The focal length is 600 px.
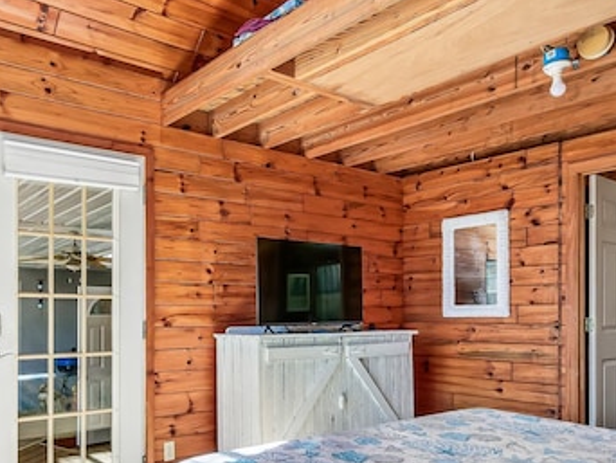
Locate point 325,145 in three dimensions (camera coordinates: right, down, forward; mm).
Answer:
(99, -587, 4265)

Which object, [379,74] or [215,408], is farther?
[215,408]

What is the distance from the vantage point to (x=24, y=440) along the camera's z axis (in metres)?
2.84

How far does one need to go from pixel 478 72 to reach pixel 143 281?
2.14m

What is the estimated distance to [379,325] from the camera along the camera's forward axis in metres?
4.87

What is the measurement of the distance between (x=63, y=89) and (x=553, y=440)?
287 centimetres

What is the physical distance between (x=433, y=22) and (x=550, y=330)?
100 inches

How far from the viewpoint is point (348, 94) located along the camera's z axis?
329 cm

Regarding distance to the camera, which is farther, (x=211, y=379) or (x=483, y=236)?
(x=483, y=236)

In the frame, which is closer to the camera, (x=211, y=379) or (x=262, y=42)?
(x=262, y=42)

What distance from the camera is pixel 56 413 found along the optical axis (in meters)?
2.99

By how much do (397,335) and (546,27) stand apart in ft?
7.22

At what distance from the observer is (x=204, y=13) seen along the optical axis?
3.28 meters

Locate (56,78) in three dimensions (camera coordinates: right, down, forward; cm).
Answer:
(-137, -83, 317)

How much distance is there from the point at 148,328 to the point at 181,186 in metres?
0.91

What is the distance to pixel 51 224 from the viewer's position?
3.08 meters

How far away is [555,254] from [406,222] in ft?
4.09

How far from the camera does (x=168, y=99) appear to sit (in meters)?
3.52

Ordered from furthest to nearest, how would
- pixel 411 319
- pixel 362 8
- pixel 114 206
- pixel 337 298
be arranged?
pixel 411 319, pixel 337 298, pixel 114 206, pixel 362 8

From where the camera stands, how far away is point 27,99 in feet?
10.0

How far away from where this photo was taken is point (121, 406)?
322cm

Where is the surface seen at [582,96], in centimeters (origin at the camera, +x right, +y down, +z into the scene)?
(140, -68, 341)

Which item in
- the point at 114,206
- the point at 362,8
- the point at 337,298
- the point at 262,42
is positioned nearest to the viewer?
the point at 362,8
